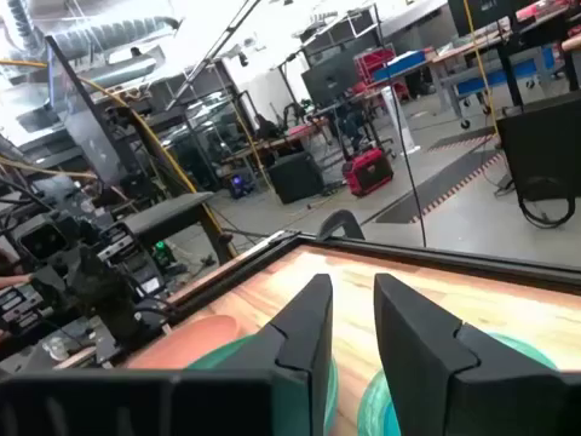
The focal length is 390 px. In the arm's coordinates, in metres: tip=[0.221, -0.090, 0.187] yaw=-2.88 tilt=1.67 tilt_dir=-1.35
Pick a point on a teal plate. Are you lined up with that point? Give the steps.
Teal plate: at (380, 407)
Where the gripper would land if lowered straight down: below the image
Gap right in the image ≈ -0.039 m
Gap up in the image ≈ 0.180 m
Image right, in the arm's axes = (cos(yaw), sin(yaw)) = (cos(-2.88), sin(-2.88)) = (-0.966, -0.259)
Image up, in the arm's axes = (-sin(yaw), cos(yaw)) = (0.259, -0.966)
Move = gap right × image right + gap up × image up = -0.039 × (-0.966, -0.259) + 0.180 × (0.259, -0.966) = (0.084, -0.164) m
Target = tip + move = (0.221, -0.090) + (0.084, -0.164) = (0.305, -0.254) m
Distance to move = √(0.084² + (-0.164)²) = 0.184 m
Lined up (within 0.02 m)? 0.184 ≥ 0.02, so no
